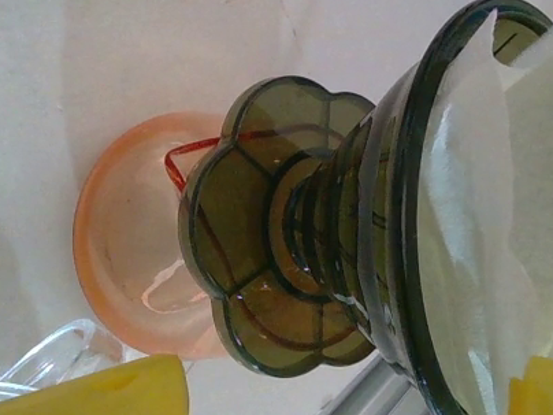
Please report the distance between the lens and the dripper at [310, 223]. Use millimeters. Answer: ~147 millimeters
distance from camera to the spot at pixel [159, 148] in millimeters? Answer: ~239 millimeters
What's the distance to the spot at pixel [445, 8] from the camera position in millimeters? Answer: ~384 millimeters
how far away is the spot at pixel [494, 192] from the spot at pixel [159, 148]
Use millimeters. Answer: ~176 millimeters
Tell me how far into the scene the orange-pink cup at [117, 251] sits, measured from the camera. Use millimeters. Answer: ~227 millimeters
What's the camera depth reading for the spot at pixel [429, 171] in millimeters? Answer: ~90 millimeters
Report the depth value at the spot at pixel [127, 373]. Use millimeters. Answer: ~87 millimeters
